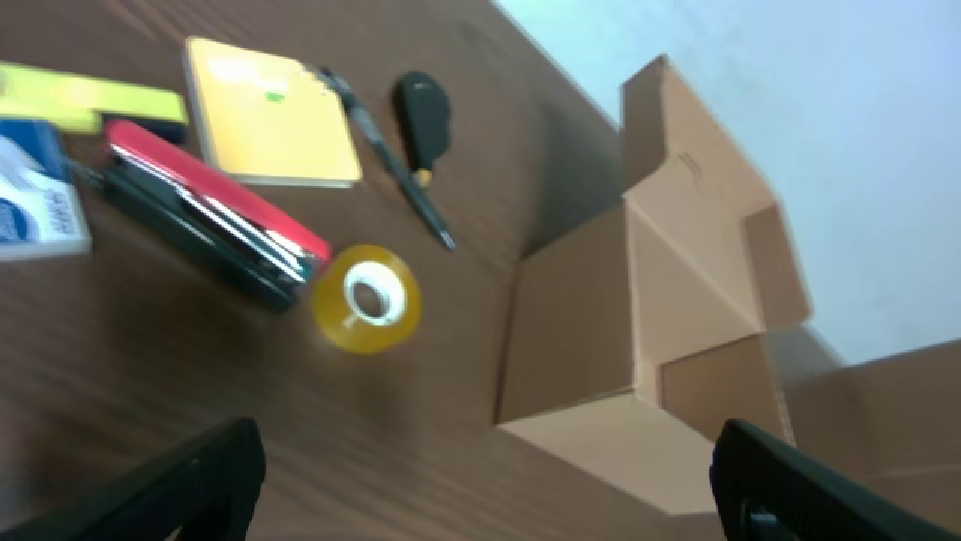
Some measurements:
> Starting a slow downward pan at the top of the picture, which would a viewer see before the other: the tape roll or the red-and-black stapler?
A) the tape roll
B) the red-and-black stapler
B
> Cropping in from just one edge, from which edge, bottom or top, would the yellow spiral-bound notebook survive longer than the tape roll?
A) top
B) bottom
B
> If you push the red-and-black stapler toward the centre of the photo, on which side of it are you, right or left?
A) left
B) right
A
